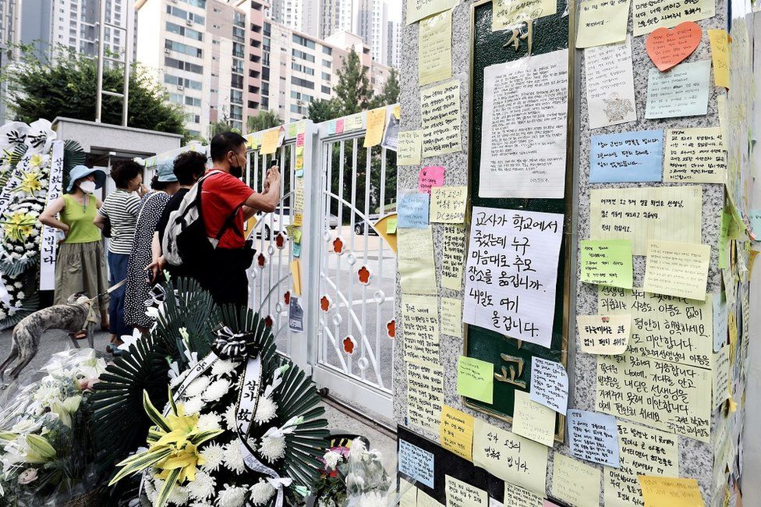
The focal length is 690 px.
Is the handwritten note at (525, 127) further away from the camera than point (684, 112)? (yes/no)

yes

what is distance between the blue sticky note at (627, 157) and the yellow sticky note at (677, 269)

0.24 m

Is the gap between the camera and the yellow sticky note at (677, 269) smaller than 0.7 m? (yes/no)

no

Please report the distance between the lens and point (568, 193).

1.46 m

How far does the camera sit from the cream-colored note at (655, 393)?

1.37 m

What's the z-distance of the red heart-shaped note at (673, 44) from the camera?

1.31 m

